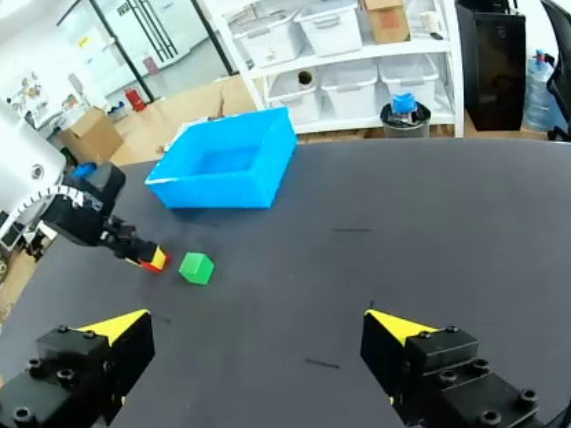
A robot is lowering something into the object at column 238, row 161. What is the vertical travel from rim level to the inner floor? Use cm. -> 6.8
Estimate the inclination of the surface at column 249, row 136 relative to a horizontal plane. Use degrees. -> 85
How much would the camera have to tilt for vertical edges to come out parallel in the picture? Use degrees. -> 43
